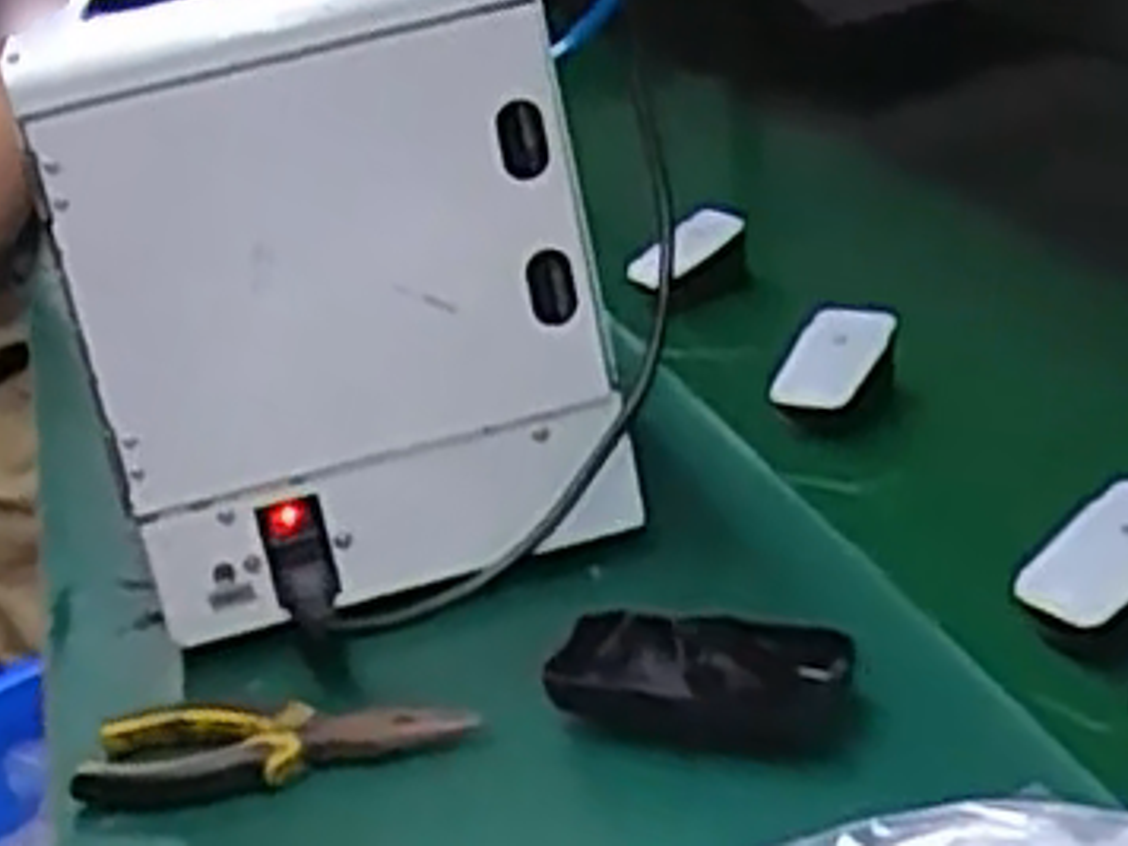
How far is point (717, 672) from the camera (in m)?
0.675
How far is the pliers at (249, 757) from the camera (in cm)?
71.5
